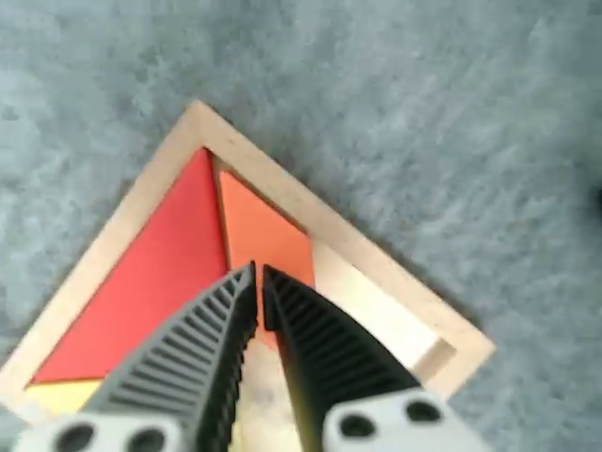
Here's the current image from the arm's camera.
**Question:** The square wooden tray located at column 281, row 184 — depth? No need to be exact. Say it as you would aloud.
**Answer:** thirteen centimetres

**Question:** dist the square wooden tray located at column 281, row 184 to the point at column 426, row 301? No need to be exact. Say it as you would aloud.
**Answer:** six centimetres

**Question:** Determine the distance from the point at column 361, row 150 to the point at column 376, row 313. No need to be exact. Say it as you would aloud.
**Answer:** five centimetres

